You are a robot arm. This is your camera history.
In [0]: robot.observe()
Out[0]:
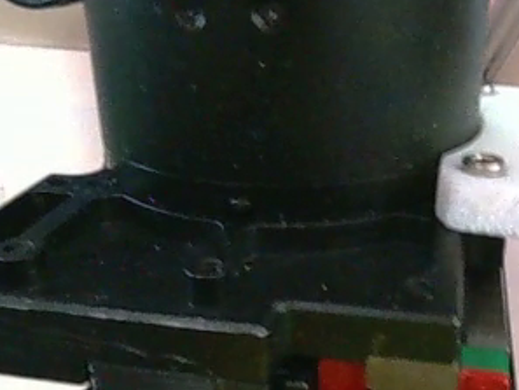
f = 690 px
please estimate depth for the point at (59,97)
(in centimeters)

60.7 cm

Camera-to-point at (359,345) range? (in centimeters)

6.7 cm

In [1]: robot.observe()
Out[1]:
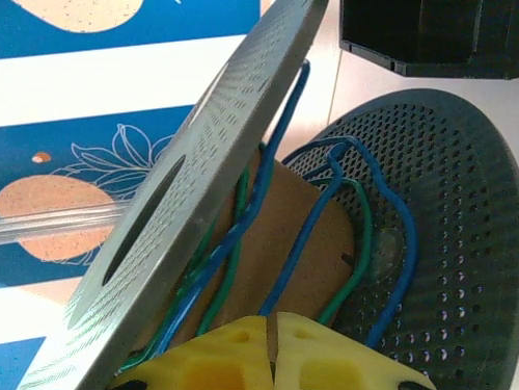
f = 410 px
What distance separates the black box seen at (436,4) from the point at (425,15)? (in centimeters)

1.9 cm

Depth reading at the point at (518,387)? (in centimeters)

31.3 cm

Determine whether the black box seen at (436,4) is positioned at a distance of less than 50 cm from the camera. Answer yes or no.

yes

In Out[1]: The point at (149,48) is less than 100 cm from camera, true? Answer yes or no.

yes

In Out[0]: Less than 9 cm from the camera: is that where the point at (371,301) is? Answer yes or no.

yes

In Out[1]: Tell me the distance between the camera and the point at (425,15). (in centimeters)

36.8 cm

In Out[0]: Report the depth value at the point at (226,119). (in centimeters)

8.1 cm

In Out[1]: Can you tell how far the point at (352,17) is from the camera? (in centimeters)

37.0 cm

